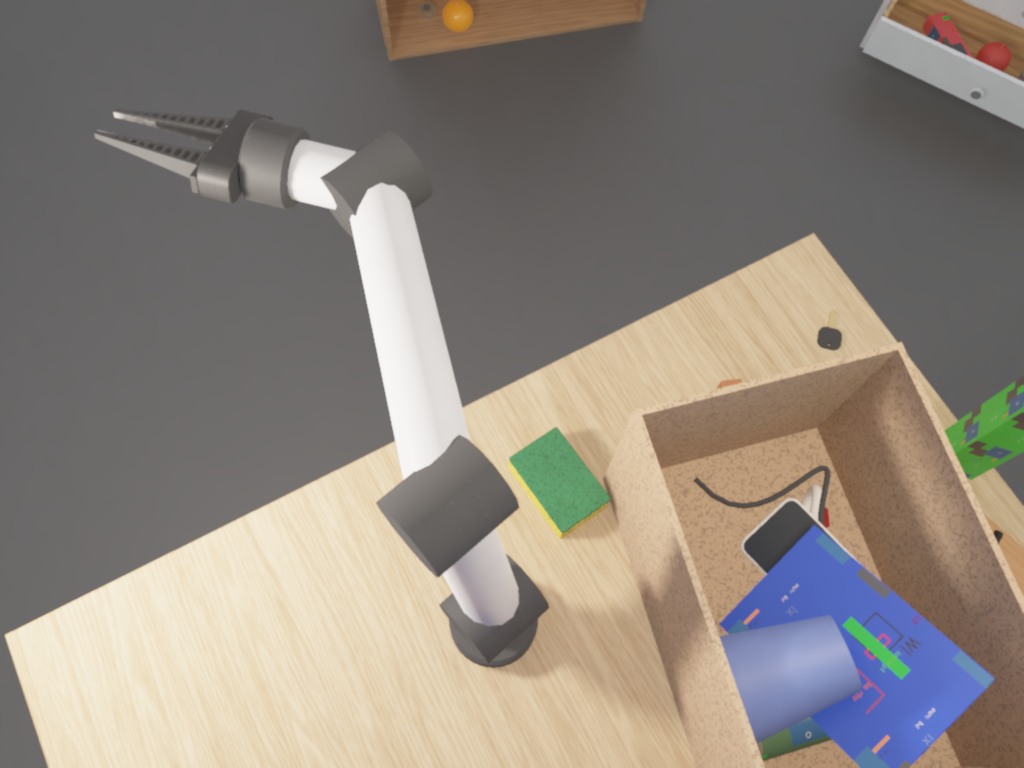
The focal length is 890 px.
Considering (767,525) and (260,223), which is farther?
(260,223)

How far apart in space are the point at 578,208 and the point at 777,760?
4.879 feet

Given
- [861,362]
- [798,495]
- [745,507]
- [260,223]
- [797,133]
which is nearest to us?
[861,362]

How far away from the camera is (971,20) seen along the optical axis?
2.149 m

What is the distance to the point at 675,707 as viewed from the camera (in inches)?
35.53

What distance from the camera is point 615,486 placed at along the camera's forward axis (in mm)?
934

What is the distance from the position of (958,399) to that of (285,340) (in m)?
1.499

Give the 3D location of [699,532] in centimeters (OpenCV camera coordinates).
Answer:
(20.3, 16.1, 96.7)

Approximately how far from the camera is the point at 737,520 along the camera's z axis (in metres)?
0.973

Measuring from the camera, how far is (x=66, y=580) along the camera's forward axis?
1.780m

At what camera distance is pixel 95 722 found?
88.3 centimetres

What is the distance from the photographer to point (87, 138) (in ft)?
7.140

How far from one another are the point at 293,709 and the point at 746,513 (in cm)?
51.6

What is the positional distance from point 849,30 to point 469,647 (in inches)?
83.59

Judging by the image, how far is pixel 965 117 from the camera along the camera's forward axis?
2.268 meters

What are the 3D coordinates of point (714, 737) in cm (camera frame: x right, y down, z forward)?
(17.8, 31.0, 78.3)

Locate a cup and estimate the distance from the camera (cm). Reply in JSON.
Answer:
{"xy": [790, 672], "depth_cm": 72.1}

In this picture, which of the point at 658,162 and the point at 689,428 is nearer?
the point at 689,428
